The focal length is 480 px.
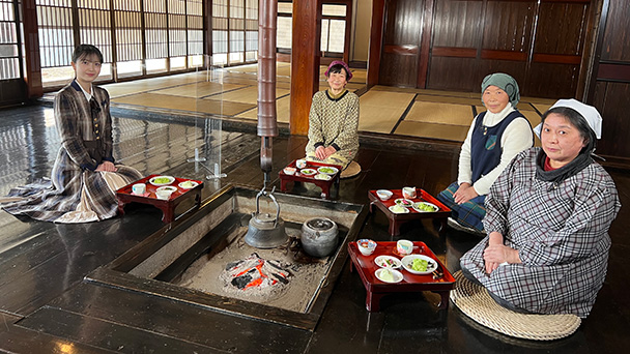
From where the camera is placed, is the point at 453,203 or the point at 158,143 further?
the point at 158,143

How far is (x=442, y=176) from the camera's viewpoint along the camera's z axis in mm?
3990

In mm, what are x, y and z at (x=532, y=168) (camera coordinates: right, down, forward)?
(900, -37, 1979)

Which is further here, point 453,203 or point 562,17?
point 562,17

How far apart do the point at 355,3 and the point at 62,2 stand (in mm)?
7502

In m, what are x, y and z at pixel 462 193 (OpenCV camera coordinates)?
(0.86, 0.09, 2.78)

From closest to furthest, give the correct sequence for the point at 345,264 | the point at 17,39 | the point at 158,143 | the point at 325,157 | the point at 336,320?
the point at 336,320 → the point at 345,264 → the point at 325,157 → the point at 158,143 → the point at 17,39

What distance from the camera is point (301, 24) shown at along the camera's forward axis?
507cm

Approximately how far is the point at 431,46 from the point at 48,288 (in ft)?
27.3

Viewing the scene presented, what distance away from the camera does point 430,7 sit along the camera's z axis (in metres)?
8.82

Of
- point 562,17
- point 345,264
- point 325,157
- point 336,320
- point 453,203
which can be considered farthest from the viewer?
point 562,17

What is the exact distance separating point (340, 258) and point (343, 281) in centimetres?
19

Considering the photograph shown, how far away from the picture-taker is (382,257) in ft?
7.24

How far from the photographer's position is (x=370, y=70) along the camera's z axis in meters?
9.14

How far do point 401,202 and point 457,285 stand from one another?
794 millimetres

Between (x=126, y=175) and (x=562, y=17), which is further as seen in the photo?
(x=562, y=17)

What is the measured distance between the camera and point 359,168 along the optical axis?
4.02 meters

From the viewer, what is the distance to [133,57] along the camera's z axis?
8.49 m

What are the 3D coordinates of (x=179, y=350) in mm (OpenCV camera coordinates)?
(-476, 611, 1679)

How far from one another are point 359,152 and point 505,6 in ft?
18.1

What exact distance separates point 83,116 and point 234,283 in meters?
1.36

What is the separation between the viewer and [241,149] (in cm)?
456

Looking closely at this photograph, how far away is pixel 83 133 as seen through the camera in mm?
2863
